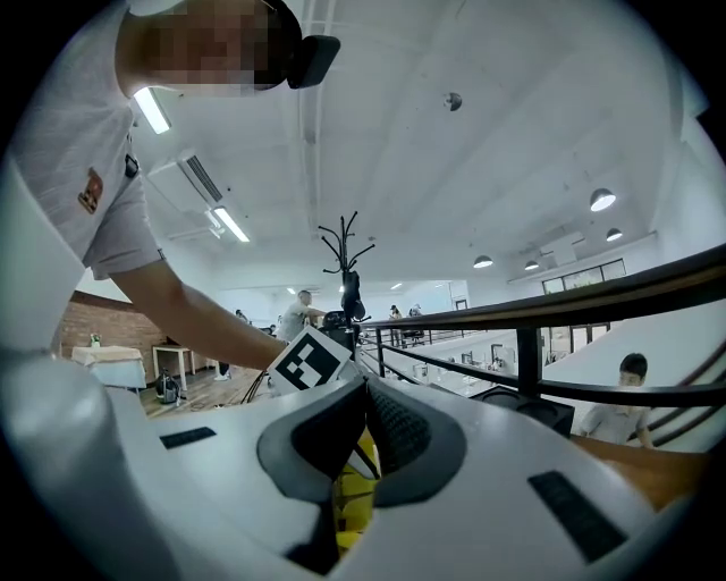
Work out how far the spot at pixel x=312, y=162 is from the camera's viewpoint. Give it in metres.
Roughly 2.72 meters
Between the spot at pixel x=294, y=148 and the spot at pixel x=379, y=170, which is nearer the lens?
The spot at pixel x=294, y=148
Estimate depth: the spot at pixel x=383, y=271. Give it in metres.
Roughly 5.70 meters
How do the spot at pixel x=220, y=216 and the spot at pixel x=433, y=260 compare, which is closer to the camera?
The spot at pixel x=220, y=216
depth of the spot at pixel x=219, y=402
Give it in metres.
Roughly 2.62 meters
How far apart are the spot at pixel x=379, y=170 and the spot at pixel x=219, y=402 in real space, point to point (metres)?
Roughly 6.07 meters
For the log: distance between the spot at pixel x=220, y=216 and the spot at pixel x=433, y=260 (metres)?
Roughly 6.46 meters
